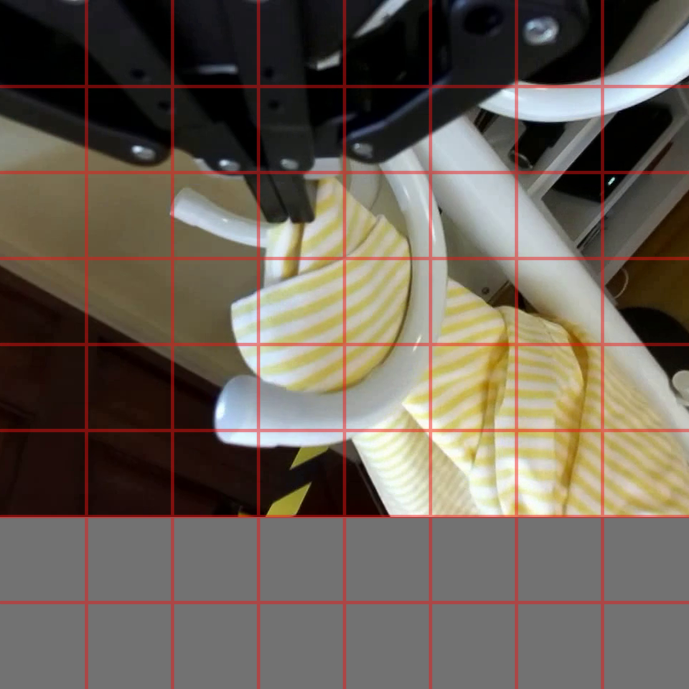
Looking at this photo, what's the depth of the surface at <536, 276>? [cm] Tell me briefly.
About 28.7 centimeters.
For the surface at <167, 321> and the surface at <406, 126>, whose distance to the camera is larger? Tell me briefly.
The surface at <167, 321> is farther.
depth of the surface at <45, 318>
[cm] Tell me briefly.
It's 118.1 centimeters away.
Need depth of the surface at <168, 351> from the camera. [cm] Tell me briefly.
That's 142.8 centimeters.
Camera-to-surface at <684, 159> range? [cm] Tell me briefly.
Estimated at 164.0 centimeters.
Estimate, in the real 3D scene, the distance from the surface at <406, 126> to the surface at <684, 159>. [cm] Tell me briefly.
About 190.4 centimeters.
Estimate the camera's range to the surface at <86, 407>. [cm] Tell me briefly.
106.2 centimeters or so.
